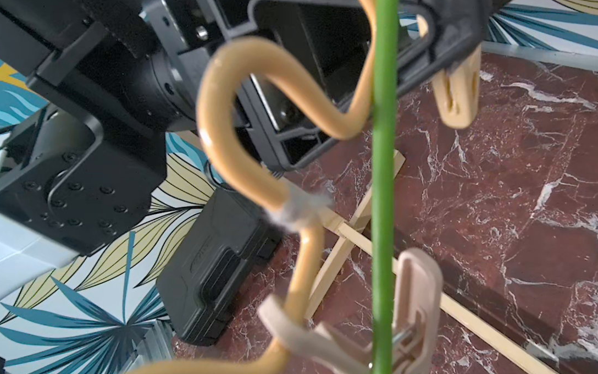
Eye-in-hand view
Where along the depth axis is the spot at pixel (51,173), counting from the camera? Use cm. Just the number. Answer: 21.5
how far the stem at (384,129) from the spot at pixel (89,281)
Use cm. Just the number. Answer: 79.9
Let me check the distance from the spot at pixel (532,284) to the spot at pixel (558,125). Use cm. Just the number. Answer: 19.1
